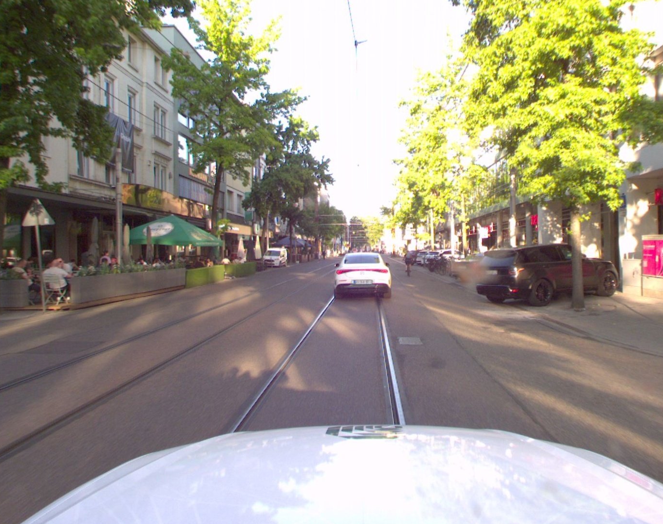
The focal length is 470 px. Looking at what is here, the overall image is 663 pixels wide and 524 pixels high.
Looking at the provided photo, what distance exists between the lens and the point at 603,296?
14.1 m

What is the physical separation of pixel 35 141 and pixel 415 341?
37.6 ft

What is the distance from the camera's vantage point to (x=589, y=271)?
1365 cm

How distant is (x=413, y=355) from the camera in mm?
6789

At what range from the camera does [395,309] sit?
12067 millimetres

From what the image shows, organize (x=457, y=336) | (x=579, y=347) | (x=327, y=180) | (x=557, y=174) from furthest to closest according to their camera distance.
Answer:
(x=327, y=180)
(x=557, y=174)
(x=457, y=336)
(x=579, y=347)

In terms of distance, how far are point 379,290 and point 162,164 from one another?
894 inches

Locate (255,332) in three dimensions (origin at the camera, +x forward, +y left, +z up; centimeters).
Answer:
(908, 143, -131)

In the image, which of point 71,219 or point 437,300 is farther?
point 71,219

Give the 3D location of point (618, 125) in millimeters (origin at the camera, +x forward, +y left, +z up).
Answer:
(11159, -7169, 3355)

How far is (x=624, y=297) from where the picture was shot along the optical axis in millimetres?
13313

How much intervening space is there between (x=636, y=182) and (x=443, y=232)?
4424 cm

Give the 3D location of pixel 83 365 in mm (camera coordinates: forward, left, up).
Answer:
(6759, 3424, -1418)

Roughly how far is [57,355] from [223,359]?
2.80m

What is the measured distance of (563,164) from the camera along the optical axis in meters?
11.2

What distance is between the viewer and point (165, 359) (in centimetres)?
708

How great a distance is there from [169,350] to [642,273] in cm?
1344

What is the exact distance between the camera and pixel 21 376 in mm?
6319

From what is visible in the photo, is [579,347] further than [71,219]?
No

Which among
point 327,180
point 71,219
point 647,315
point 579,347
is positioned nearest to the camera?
point 579,347

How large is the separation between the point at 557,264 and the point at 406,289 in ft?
21.3

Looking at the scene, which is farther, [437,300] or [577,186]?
[437,300]

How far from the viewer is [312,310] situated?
486 inches
